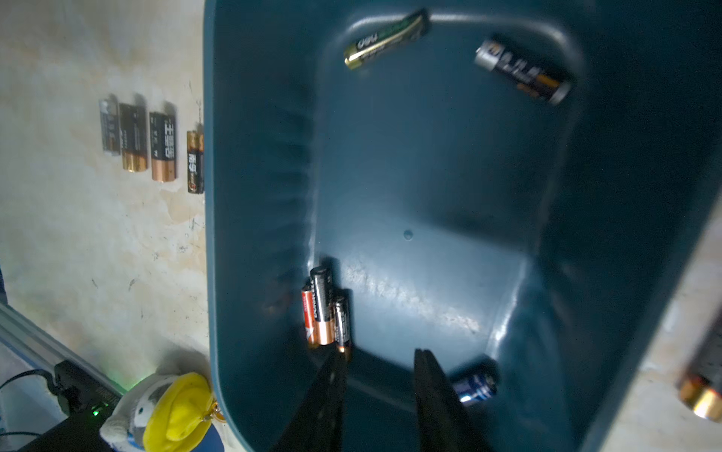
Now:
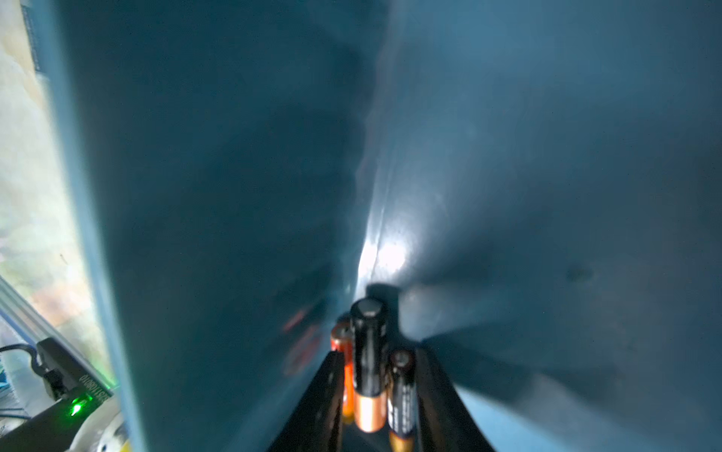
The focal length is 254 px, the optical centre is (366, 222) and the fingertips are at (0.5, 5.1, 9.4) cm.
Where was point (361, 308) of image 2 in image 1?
[315, 270]
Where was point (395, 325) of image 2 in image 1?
[335, 279]
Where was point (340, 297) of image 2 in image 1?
[303, 267]
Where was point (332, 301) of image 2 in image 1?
[299, 270]
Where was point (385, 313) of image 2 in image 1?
[329, 271]
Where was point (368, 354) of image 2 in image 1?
[321, 293]
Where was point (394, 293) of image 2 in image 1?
[331, 261]
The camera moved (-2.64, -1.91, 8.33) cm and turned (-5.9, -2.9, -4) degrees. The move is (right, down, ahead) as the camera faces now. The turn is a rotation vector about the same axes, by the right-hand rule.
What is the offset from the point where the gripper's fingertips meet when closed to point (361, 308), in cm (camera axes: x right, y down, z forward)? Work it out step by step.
Match in image 1: (315, 270)
Lens distortion: small
With the camera's turn undone = (315, 270) rotated by (5.9, 2.9, 4) degrees = (327, 240)
Disparity in y = 240 − 308 = -68 px
Pixels from centre = 240 − 222 = 18 px
Depth = (focal length × move down − pixels from centre × move ahead) ÷ disparity = (254 × (-1.91) − 18 × 8.33) ÷ (-68) = (-485.14 − 149.94) ÷ (-68) = -635.08 ÷ (-68) = 9.3 cm
Right of the camera ≈ -0.2 cm
Down from the camera ≈ 3.0 cm
From the fingertips = (right, down, depth) − fingertips = (-0.2, 3.0, 9.3) − (0.5, 5.1, 9.4) = (-0.7, -2.1, -0.1) cm
Would closing now pinch that exact spot? no
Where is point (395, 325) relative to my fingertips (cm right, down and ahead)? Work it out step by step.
Match in image 1: (335, 279)
Lens distortion: small
With the camera's turn undone = (335, 279) rotated by (5.9, 2.9, 4) degrees = (345, 250)
Disparity in y = 250 − 325 = -75 px
Pixels from centre = 250 − 222 = 28 px
Depth = (focal length × move down − pixels from centre × move ahead) ÷ disparity = (254 × (-1.91) − 28 × 8.33) ÷ (-75) = (-485.14 − 233.24) ÷ (-75) = -718.38 ÷ (-75) = 9.6 cm
Right of the camera ≈ 1.1 cm
Down from the camera ≈ 3.6 cm
From the fingertips = (right, down, depth) − fingertips = (1.1, 3.6, 9.6) − (0.5, 5.1, 9.4) = (0.6, -1.5, 0.2) cm
Would closing now pinch that exact spot? maybe
